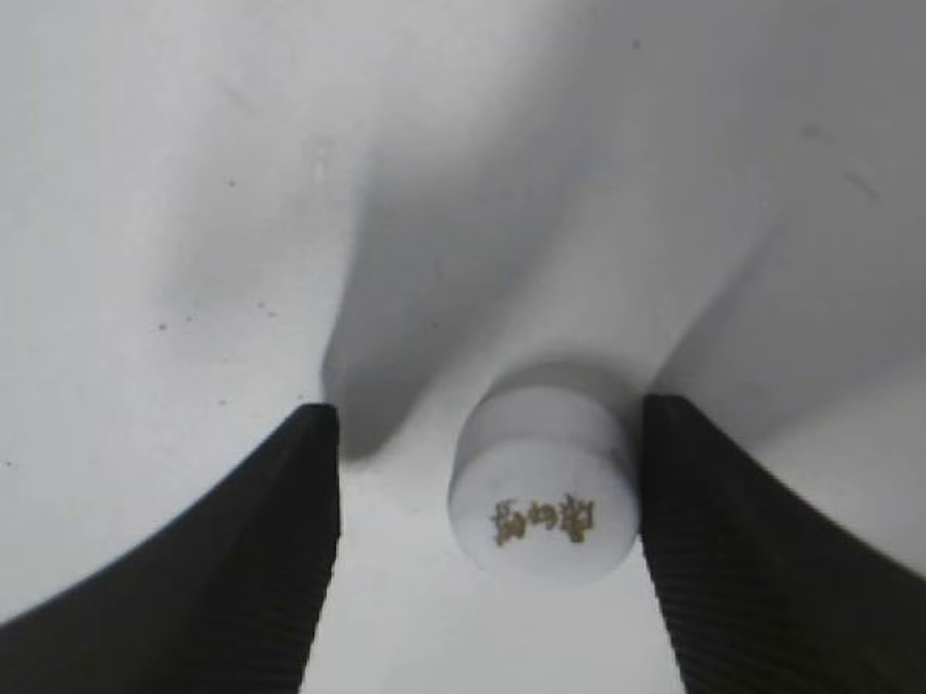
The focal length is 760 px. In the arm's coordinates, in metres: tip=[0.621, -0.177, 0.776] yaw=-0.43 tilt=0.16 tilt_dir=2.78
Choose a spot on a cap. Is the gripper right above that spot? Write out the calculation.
Cap: pixel (545, 493)
Where the gripper would land: (491, 453)
Offset right in the picture ≈ 0.010 m
Offset up in the picture ≈ 0.003 m
Picture right, in the arm's axes = (cos(yaw), sin(yaw)) = (cos(-0.43), sin(-0.43)) = (0.909, -0.417)
Picture up, in the arm's axes = (-sin(yaw), cos(yaw)) = (0.417, 0.909)
Move = offset right × picture right + offset up × picture up = 0.010 × (0.909, -0.417) + 0.003 × (0.417, 0.909) = (0.010, -0.001) m
Goal = tip + move = (0.621, -0.177) + (0.010, -0.001) = (0.631, -0.178) m
Distance to move = √(0.010² + (-0.001)²) = 0.010 m
Lined up (within 0.02 m)? 0.010 < 0.02, so yes
